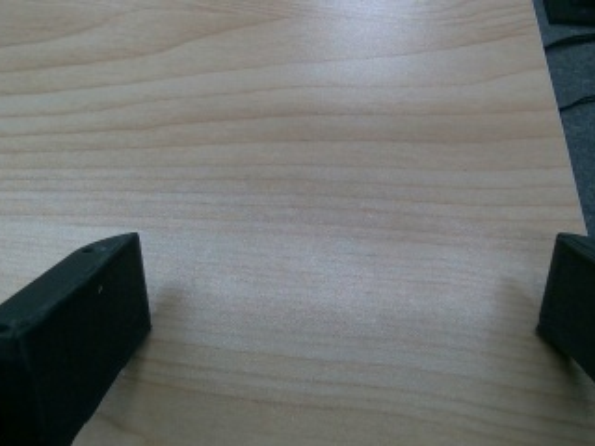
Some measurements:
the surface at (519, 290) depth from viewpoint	0.10 m
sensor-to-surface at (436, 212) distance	0.11 m
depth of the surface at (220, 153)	0.12 m
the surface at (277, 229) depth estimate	0.11 m
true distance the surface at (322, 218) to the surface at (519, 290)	0.05 m
